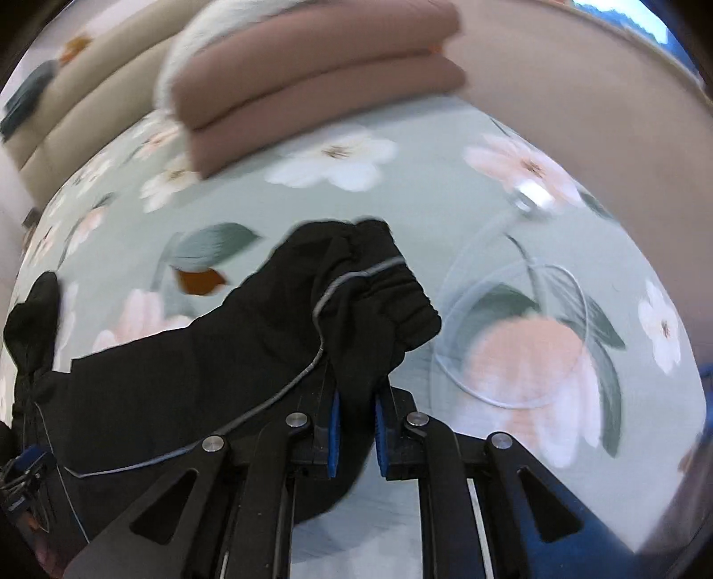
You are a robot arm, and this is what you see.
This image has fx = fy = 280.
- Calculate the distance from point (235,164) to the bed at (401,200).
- 12.0 inches
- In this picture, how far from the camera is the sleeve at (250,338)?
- 7.9 inches
